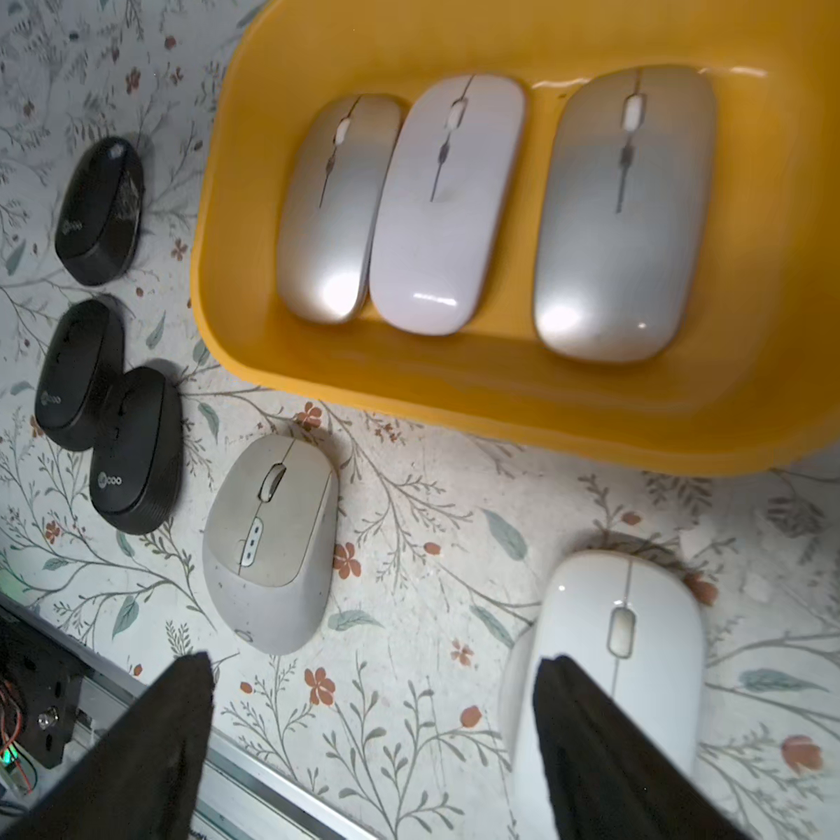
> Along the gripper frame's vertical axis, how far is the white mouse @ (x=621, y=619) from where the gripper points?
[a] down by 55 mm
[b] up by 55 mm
a
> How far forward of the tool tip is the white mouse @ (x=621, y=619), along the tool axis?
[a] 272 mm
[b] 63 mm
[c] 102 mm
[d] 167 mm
b
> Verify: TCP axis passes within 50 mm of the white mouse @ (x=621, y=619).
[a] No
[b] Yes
a
